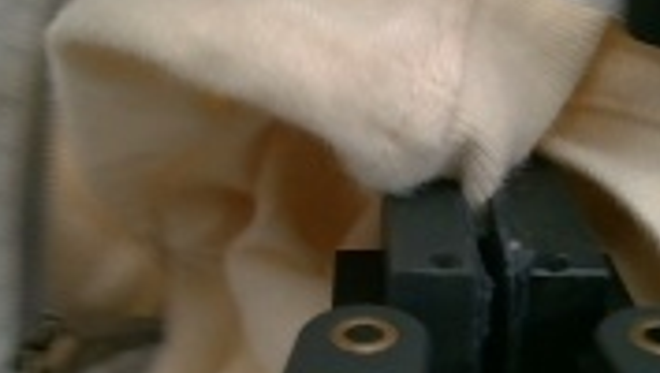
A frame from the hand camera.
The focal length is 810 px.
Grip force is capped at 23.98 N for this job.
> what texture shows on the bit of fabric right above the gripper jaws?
fine ribbed lines
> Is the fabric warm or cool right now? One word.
Can't tell from a photo, so no one-word answer.
> Camera-to-cream-yellow cloth near (337, 69) range? I need it in m.
0.102
> I'd like to know the distance between the spot at (412, 5) and the cream-yellow cloth near (337, 69). I need it in m.
0.016
> Relative to the camera, is the spot at (609, 46) nearer than the spot at (233, 229)?
Yes
> Depth to the spot at (516, 69), please. I need it in m.
0.104
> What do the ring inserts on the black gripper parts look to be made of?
brass-coloured metal
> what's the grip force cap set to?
23.98 N
